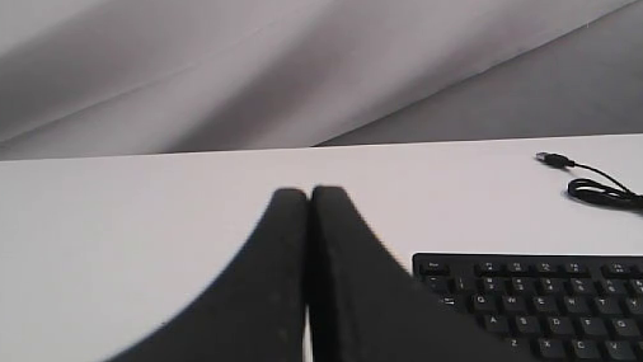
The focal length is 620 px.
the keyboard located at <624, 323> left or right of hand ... right
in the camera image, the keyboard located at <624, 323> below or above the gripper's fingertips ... below
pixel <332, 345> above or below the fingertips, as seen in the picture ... below
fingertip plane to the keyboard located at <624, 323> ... 13.7 centimetres
